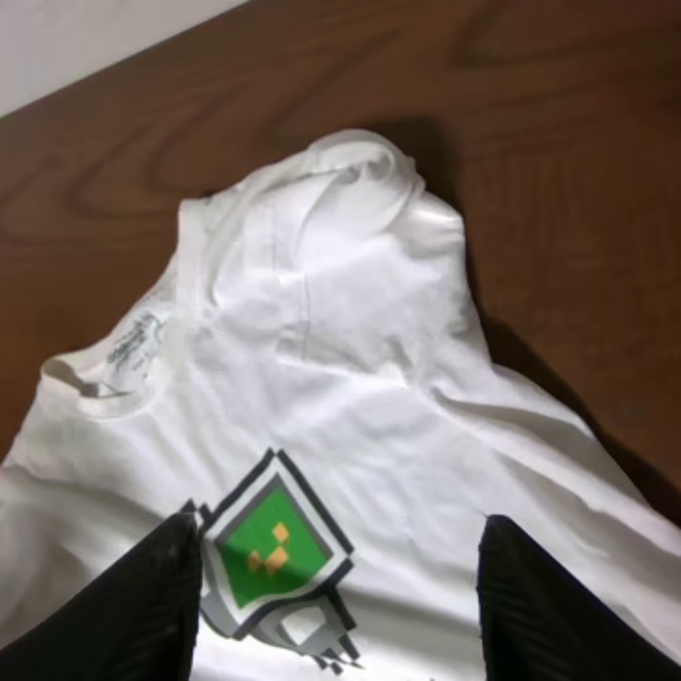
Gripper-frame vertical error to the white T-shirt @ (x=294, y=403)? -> The gripper should go 11.3 cm down.
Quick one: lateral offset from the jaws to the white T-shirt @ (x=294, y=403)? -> Approximately 2.9 cm to the left.
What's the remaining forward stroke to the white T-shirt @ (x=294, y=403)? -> Approx. 23.9 cm.
